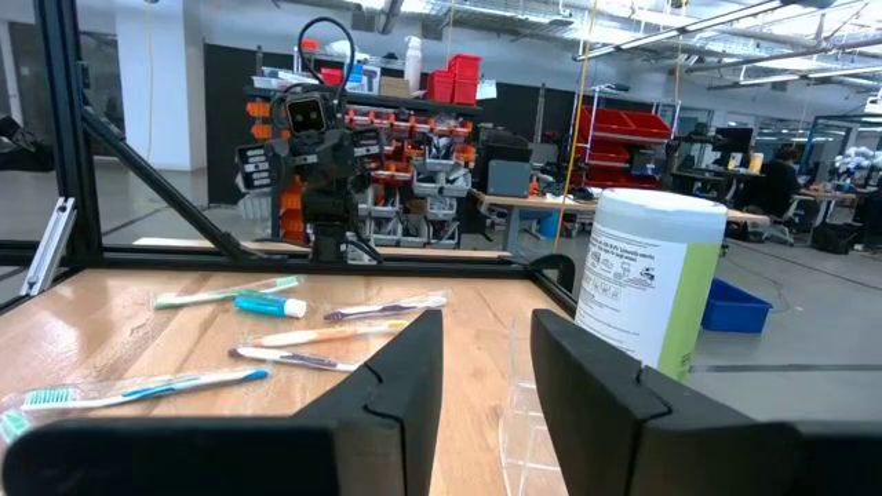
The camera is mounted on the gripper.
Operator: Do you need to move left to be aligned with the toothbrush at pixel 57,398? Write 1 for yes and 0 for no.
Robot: 1
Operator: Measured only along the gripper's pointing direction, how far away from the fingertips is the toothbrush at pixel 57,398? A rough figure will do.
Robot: about 20 centimetres
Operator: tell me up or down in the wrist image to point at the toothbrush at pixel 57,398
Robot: down
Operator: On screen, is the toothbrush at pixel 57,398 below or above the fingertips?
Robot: below
